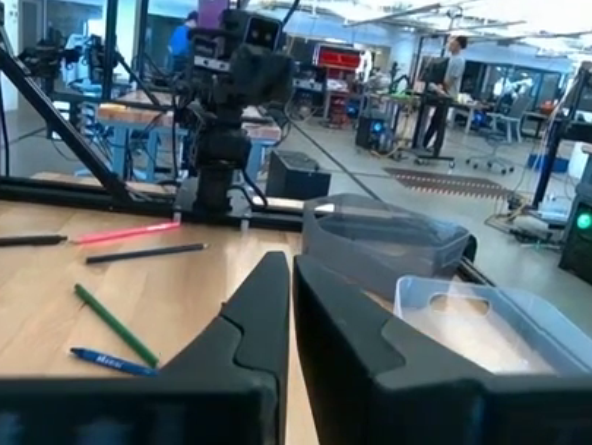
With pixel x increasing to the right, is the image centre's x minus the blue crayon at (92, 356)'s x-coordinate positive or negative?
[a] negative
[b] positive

b

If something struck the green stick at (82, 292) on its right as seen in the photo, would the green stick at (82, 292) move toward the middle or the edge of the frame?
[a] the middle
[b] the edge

b

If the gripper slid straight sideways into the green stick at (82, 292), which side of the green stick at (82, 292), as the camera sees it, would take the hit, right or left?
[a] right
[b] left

a

